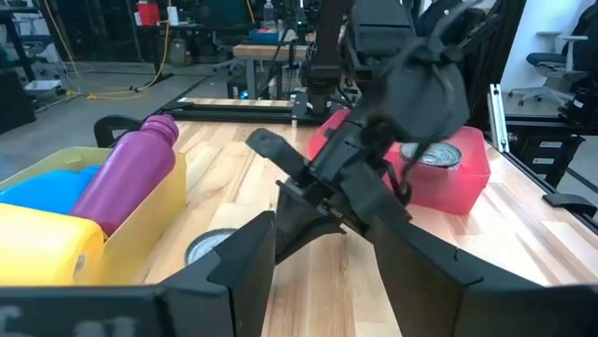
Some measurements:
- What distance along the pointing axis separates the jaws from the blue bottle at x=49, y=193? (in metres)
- Still 0.212 m.
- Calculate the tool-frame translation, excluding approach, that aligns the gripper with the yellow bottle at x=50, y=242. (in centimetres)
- It's 20.0 cm to the left and 7.3 cm down.
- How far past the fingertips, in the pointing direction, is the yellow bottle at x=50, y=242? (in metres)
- Looks like 0.097 m.
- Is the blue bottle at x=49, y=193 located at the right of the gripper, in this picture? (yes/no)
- no
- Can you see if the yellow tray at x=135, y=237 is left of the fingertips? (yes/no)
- yes
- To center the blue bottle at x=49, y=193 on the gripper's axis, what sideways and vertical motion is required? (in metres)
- To center the blue bottle at x=49, y=193 on the tool axis, the gripper moves 0.296 m to the left and 0.083 m down.
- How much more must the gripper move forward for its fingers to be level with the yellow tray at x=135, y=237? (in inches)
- Around 6.9 in forward.
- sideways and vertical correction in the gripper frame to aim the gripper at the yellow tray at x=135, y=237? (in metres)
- The in-plane displacement from the gripper axis to the yellow tray at x=135, y=237 amounts to 0.183 m to the left and 0.116 m down.
